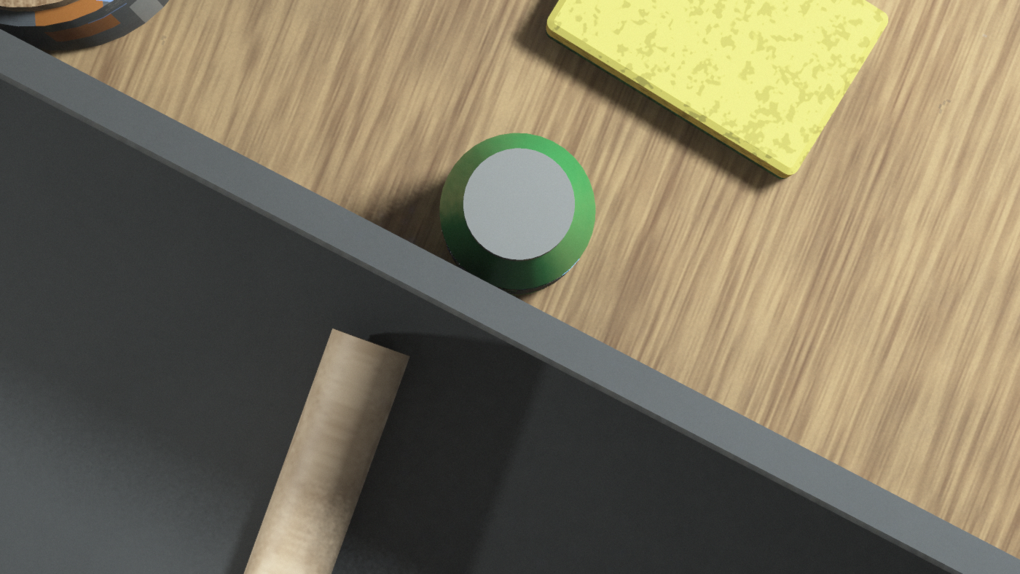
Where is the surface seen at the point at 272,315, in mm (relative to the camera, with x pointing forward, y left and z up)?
(978, 73, -9)

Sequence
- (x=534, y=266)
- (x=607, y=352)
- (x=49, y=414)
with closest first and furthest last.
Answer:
(x=607, y=352) < (x=534, y=266) < (x=49, y=414)

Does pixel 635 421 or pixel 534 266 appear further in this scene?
pixel 635 421

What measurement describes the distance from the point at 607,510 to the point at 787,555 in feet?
0.187

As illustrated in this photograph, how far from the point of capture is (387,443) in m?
0.977

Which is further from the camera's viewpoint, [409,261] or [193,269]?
[193,269]

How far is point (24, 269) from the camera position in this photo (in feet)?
3.208

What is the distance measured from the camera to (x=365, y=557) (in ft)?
3.204

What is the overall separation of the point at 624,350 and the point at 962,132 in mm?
125

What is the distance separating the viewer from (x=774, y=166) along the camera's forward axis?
37.72 inches

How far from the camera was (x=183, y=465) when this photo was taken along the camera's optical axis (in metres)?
0.977

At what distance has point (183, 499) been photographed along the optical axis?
0.977 metres

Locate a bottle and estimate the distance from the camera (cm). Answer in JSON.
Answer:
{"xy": [517, 212], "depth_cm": 85.3}

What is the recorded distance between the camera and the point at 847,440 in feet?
3.220

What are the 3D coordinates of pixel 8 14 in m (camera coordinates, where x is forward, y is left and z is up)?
(0.903, 0.143, 0.077)

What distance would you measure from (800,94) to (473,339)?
125 mm

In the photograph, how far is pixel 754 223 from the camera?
3.225 feet

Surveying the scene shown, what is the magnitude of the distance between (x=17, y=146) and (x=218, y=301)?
78mm
